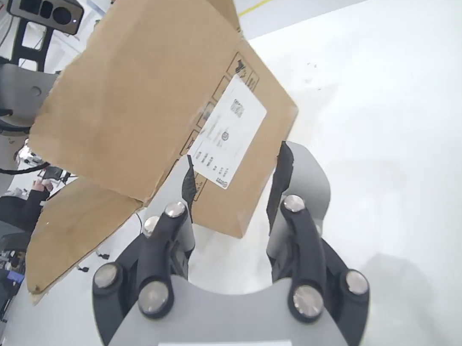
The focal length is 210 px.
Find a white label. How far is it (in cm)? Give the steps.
Position in the image: (217, 151)
Edge pixels: (203, 176), (252, 93)
Size in pixels = sqrt((252 - 203)^2 + (176 - 93)^2) = 96 px
Physical size: about 12.6 cm
Depth = focal length * physical size / size in pixels = 210 * 12.6 / 96 = 27.6 cm
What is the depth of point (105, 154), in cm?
18.1
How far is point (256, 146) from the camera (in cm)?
28.8
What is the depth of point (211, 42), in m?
0.22
